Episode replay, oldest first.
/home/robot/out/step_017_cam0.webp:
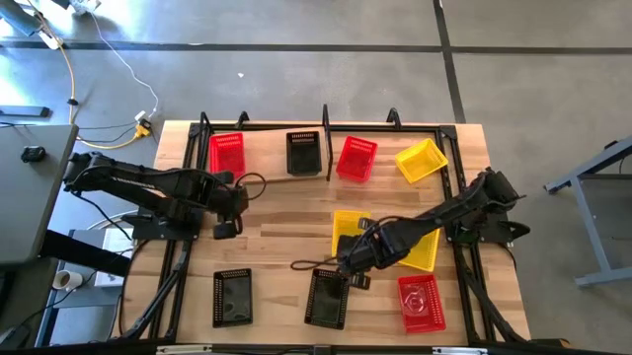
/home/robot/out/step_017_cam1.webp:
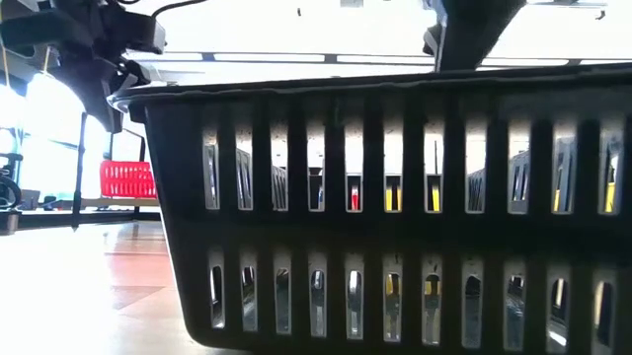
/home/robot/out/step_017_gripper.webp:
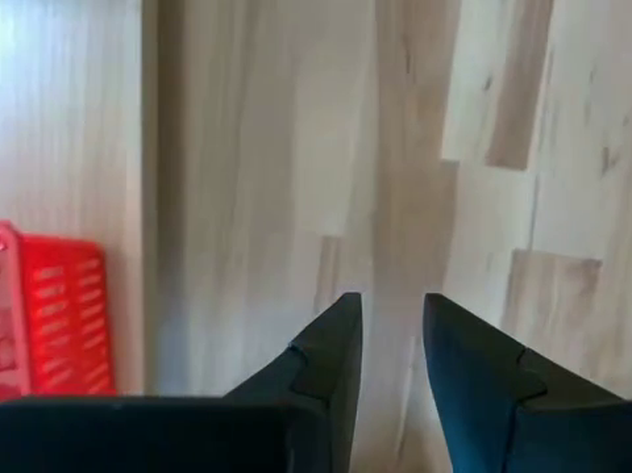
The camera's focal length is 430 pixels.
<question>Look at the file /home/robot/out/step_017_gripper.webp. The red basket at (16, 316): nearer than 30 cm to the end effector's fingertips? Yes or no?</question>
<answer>yes</answer>
